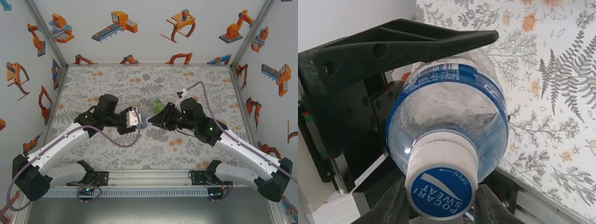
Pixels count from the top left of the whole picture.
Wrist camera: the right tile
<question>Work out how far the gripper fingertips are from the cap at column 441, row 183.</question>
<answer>approximately 1.9 centimeters</answer>
